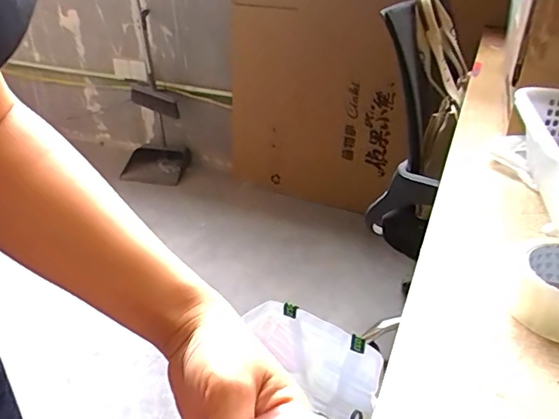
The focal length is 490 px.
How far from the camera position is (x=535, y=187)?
0.65 metres

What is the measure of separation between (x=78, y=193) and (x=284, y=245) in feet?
5.36

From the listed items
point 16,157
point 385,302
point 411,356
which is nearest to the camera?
point 16,157

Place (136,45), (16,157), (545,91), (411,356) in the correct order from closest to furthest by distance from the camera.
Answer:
(16,157) < (545,91) < (411,356) < (136,45)

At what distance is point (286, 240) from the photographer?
203.9 centimetres

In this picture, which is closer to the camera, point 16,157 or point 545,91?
point 16,157

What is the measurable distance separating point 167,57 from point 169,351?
7.665ft

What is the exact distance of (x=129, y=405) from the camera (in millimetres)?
1283

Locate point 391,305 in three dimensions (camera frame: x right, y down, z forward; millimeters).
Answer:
(360, 310, 1557)

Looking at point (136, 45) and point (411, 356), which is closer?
point (411, 356)

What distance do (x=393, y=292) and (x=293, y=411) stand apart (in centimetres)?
139.8

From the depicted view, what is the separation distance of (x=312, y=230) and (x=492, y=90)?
43.95 inches

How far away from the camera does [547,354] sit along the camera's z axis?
0.40m

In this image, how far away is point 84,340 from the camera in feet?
4.77

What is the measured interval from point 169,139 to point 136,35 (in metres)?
0.53

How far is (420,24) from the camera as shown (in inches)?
39.92

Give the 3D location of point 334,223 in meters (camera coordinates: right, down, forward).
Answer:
(0.238, 0.061, 2.097)

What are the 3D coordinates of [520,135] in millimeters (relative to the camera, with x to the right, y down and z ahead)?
(364, -112, 724)

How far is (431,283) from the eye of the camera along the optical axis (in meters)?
1.19

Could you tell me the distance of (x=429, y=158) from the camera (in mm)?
1039

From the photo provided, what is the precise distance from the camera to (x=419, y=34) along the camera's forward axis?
39.92 inches

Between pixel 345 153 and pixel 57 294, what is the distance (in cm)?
123.2

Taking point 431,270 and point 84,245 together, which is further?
point 431,270
